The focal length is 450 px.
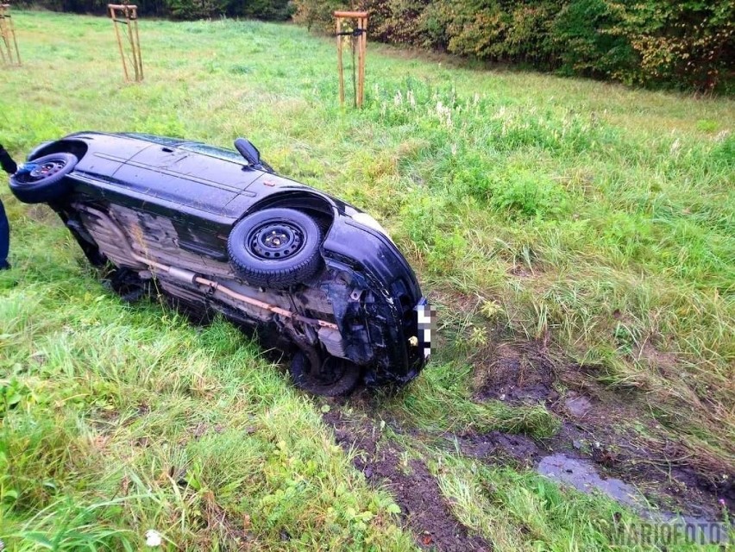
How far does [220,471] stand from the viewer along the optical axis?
2.08 m

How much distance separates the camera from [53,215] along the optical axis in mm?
5328

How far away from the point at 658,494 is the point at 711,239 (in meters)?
2.58

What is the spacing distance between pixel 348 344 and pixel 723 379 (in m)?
2.67

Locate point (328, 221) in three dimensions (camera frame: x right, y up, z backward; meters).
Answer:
(-0.28, 0.40, -3.26)

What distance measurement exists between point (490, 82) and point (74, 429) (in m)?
10.7

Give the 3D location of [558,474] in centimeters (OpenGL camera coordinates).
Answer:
(125, -130, -295)

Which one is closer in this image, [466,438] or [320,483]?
[320,483]

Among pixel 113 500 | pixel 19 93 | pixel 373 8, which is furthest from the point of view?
pixel 373 8

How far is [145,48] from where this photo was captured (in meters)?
14.6

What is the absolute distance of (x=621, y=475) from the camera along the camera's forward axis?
2926 mm

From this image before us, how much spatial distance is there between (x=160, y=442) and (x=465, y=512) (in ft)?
5.13

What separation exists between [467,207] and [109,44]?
1683 cm

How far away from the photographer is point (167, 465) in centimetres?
203

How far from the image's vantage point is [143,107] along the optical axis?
8320mm

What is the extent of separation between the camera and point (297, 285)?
304cm

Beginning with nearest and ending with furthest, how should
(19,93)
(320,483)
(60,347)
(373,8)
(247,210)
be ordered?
1. (320,483)
2. (60,347)
3. (247,210)
4. (19,93)
5. (373,8)

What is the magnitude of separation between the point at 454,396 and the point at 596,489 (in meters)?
1.09

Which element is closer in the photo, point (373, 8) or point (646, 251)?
point (646, 251)

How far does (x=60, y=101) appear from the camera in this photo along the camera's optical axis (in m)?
8.56

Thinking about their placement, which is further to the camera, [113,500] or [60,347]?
[60,347]

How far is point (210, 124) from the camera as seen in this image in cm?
730

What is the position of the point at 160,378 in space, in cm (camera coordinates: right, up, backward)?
(-121, -60, -264)
